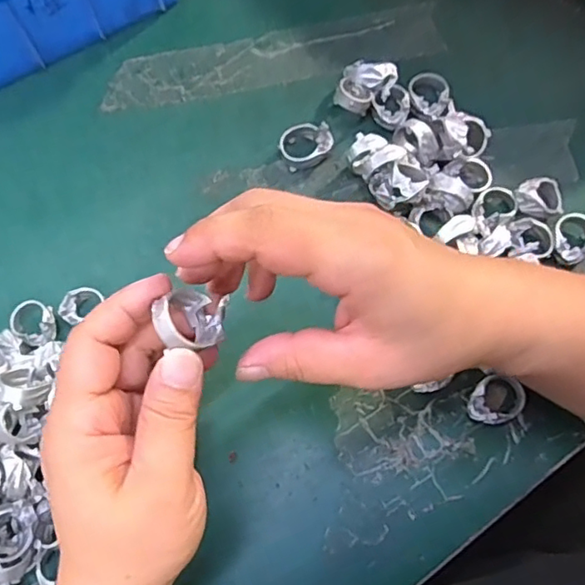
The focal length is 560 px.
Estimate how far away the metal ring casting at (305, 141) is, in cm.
35.3
